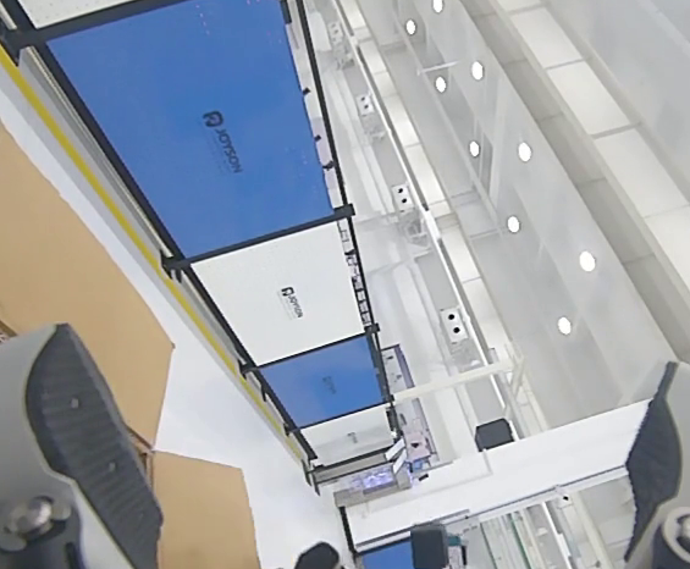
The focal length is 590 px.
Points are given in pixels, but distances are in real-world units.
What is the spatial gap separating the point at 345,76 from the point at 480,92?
1691mm

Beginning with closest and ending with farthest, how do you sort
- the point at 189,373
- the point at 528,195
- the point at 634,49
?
the point at 189,373
the point at 634,49
the point at 528,195

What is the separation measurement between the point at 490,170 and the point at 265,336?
4273 mm

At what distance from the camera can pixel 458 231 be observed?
278.01 inches

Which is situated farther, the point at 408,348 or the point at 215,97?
the point at 408,348

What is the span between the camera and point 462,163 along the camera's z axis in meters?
7.39

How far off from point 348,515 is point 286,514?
5.867 feet

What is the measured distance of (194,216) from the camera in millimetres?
3182

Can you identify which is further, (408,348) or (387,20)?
(387,20)

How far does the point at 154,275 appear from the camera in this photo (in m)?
3.15

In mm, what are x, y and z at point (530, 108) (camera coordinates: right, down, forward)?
(1981, -1879, 6311)

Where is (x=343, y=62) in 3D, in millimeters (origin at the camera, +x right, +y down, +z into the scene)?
(-9, -2780, 7591)

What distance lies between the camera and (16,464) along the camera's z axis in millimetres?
83

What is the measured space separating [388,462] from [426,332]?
1.46 metres

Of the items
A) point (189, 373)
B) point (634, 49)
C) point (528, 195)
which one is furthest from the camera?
point (528, 195)

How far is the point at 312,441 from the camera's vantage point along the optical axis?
533.8 centimetres

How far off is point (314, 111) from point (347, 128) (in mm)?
4486

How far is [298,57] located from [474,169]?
16.485ft

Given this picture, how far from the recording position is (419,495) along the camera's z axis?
5.42m

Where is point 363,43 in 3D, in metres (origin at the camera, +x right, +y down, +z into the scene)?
(0.241, -3.108, 7.800)

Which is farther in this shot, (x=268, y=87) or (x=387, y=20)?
(x=387, y=20)

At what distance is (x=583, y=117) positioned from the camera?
563.4 cm

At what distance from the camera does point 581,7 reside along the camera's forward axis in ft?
19.07
